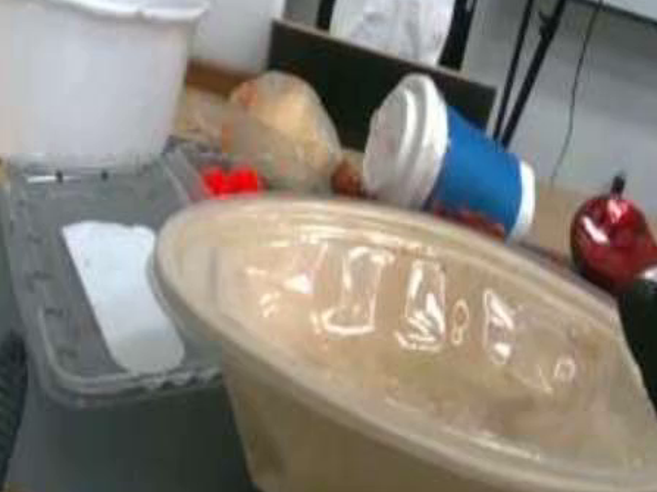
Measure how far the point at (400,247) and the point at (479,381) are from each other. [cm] 5.4 cm
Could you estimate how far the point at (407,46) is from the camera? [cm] 74.4 cm
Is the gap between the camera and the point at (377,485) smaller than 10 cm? Nope
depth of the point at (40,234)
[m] 0.363 m
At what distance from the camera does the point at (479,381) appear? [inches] 12.1 in
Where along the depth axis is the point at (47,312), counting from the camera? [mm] 307 mm
